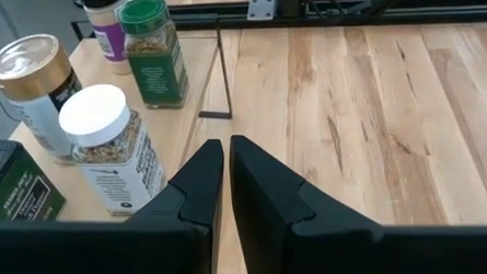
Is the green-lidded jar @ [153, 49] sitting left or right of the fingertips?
I'd say left.

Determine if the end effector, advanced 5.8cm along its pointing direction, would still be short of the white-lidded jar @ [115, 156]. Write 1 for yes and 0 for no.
1

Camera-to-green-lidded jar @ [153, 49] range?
Around 31.8cm.

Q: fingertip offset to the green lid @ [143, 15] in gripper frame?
Move the gripper 5.4cm left, 1.5cm up and 21.4cm forward.

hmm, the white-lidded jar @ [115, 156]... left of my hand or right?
Should be left.

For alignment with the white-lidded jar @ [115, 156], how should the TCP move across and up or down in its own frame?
The in-plane displacement from the gripper axis to the white-lidded jar @ [115, 156] amounts to 6.2cm left and 6.1cm down.

